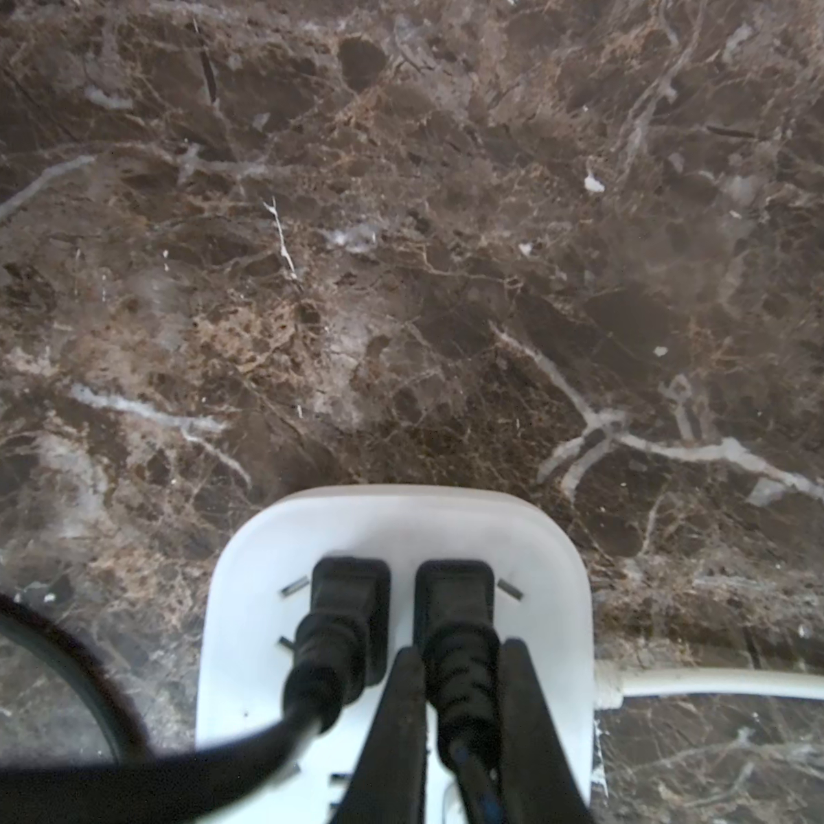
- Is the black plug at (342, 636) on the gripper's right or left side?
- Left.
